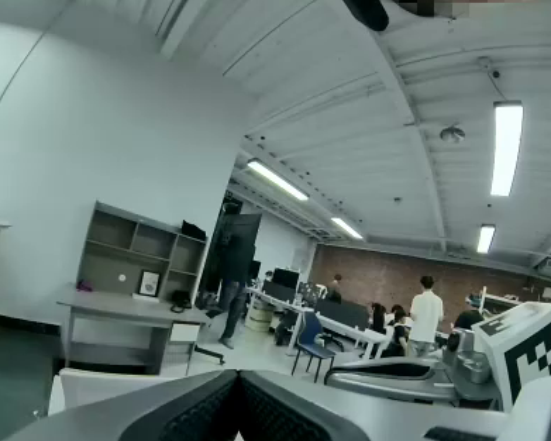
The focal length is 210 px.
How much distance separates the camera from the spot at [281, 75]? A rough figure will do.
191 cm, roughly.
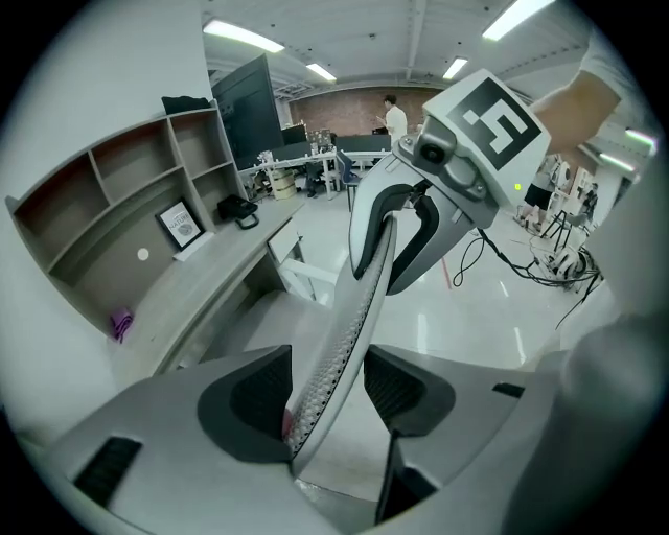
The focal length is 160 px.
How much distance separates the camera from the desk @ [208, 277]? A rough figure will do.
43 cm, roughly.
